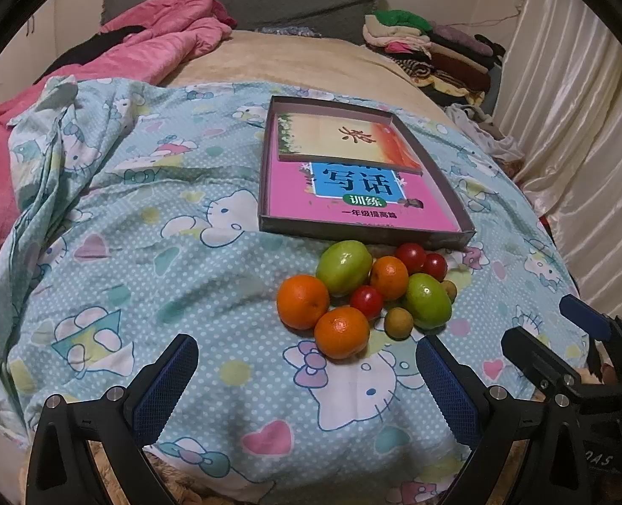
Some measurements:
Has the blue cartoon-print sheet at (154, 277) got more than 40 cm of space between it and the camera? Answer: No.
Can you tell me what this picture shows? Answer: A bed with a pale blue cartoon-print cover holds a shallow box of booklets and a small group of fruit, with black gripper parts in the foreground and a pile of clothes behind.
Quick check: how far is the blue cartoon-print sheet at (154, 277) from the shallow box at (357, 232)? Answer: 17.8 cm.
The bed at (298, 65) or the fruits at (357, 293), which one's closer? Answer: The fruits.
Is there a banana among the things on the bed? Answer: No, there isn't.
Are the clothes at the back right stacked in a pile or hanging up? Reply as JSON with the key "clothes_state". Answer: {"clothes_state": "stacked in a pile"}
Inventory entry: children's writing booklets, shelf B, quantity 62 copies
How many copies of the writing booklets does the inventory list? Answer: The inventory lists 62 copies.
